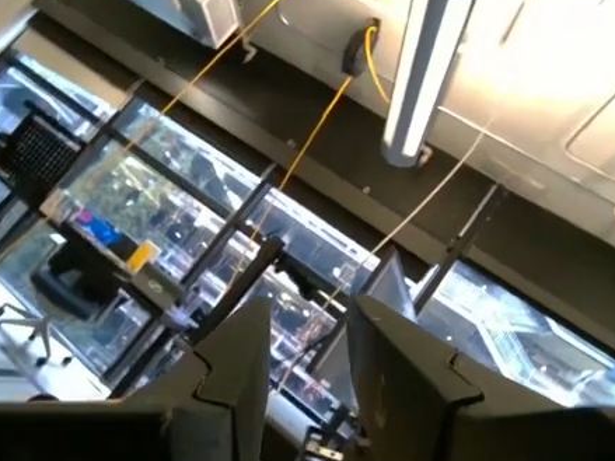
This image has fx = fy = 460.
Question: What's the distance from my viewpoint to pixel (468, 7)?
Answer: I'd say 1.47m.

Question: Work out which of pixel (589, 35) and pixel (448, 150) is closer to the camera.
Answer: Pixel (589, 35) is nearer.

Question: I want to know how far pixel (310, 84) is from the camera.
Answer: Depth: 3.11m.

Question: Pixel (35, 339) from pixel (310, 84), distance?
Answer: Approximately 2.36m.

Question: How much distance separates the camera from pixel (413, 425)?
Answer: Around 0.07m.

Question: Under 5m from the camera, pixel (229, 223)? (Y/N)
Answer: Y

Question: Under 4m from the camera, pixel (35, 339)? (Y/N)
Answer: Y

